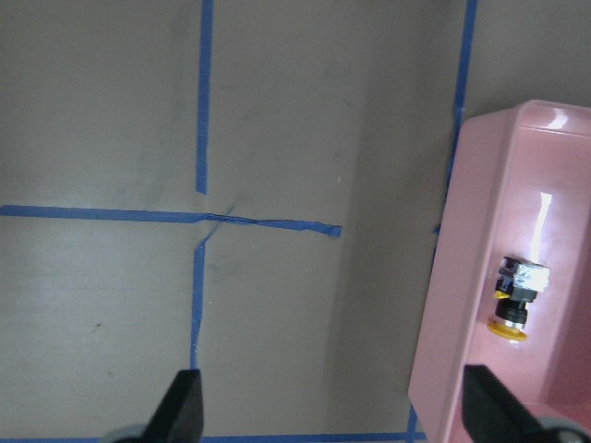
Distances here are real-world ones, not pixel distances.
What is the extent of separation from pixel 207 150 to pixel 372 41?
178 mm

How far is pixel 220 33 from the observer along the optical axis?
36.9cm

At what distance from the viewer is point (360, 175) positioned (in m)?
0.408

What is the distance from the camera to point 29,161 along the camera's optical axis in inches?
14.69

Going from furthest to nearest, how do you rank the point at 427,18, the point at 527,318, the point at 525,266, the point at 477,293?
the point at 527,318 > the point at 525,266 > the point at 427,18 > the point at 477,293

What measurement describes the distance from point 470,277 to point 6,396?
44.8 centimetres

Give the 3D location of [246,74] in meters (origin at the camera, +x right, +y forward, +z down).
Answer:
(-0.045, 0.378, -0.132)

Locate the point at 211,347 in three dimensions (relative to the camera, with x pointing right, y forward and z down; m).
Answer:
(-0.085, 0.427, 0.124)

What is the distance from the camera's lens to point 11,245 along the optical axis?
0.386 m

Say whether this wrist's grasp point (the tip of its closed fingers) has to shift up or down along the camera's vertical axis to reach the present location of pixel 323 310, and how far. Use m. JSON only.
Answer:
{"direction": "down", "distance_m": 0.030}

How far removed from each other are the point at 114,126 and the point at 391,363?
357mm

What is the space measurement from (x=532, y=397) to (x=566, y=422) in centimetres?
4.7

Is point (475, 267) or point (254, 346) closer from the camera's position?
point (475, 267)

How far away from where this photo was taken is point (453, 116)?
0.406 metres

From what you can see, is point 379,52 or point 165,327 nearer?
point 379,52

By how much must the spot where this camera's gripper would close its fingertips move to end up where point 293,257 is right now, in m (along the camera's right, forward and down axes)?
(-0.016, 0.257, -0.024)

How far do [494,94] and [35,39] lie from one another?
0.409 m

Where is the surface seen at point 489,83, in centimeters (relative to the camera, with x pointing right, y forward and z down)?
(18.2, 40.4, -13.2)

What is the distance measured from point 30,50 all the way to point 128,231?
0.171 meters

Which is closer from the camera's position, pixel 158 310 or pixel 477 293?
pixel 477 293

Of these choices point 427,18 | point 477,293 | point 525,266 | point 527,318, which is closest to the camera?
point 477,293

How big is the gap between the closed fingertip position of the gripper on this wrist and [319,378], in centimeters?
30.6

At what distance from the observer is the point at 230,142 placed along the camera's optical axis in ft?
1.276

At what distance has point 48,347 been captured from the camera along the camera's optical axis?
1.342 ft

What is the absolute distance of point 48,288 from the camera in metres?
0.398

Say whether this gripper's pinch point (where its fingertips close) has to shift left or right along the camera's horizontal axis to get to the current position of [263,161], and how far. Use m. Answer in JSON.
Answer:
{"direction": "left", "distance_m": 0.043}

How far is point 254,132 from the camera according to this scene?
389 mm
